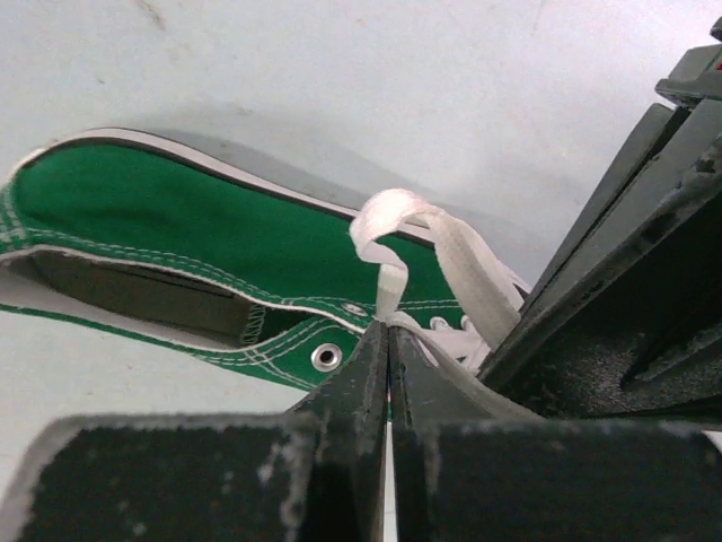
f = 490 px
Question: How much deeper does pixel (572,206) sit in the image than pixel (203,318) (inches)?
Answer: 4.6

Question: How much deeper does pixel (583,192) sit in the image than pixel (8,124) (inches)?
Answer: 3.8

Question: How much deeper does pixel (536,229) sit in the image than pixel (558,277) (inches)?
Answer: 6.4

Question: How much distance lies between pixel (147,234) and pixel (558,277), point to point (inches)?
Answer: 4.4

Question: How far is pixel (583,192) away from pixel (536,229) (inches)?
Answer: 1.5

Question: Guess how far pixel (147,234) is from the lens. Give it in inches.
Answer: 5.6

